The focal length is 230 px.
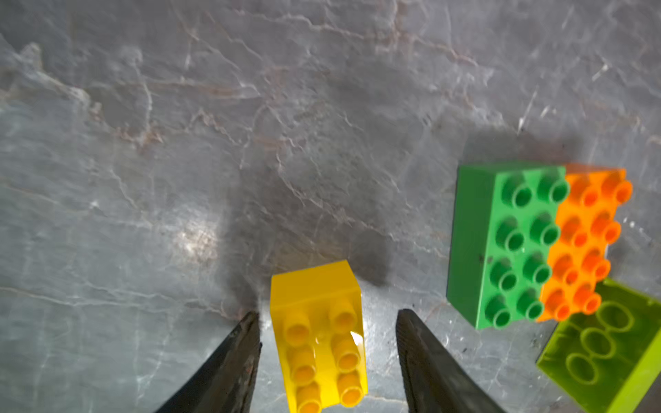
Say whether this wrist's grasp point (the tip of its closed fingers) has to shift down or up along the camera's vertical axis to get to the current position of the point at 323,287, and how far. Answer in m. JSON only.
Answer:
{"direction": "up", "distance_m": 0.019}

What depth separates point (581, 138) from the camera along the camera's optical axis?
0.109m

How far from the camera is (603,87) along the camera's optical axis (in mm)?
105

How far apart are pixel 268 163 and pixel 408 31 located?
0.067 m

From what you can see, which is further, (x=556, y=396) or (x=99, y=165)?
(x=556, y=396)

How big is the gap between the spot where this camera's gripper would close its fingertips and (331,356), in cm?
1.2

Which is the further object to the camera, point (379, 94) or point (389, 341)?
point (389, 341)

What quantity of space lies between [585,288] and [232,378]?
150mm

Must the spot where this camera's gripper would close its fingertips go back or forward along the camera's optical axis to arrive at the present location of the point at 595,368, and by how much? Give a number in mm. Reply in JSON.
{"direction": "forward", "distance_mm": 27}

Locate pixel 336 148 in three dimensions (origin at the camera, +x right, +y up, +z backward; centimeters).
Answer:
(0.2, 1.7, -8.8)

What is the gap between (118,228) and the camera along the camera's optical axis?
8.0 centimetres

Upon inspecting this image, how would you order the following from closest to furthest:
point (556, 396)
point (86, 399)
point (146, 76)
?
1. point (146, 76)
2. point (86, 399)
3. point (556, 396)

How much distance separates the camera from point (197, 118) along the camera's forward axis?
0.252 ft

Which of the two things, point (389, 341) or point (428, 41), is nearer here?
point (428, 41)

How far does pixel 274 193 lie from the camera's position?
8.7 cm

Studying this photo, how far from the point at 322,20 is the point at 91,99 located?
7.6 centimetres

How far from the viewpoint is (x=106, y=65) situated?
69 millimetres

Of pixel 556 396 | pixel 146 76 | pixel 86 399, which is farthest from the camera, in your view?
pixel 556 396

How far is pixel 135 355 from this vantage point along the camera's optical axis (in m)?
0.091

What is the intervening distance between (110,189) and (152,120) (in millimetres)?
26

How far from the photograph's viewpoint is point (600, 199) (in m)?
0.094

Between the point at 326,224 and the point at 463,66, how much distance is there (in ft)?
0.259

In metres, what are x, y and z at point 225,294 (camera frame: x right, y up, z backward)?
(-0.042, -0.036, -0.093)

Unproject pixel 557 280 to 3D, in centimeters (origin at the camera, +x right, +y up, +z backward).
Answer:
(9.9, -3.4, -10.0)

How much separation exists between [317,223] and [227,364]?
52 millimetres

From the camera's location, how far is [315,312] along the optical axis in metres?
0.080

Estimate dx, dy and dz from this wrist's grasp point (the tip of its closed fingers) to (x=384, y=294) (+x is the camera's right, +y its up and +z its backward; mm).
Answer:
(25, 8, -13)
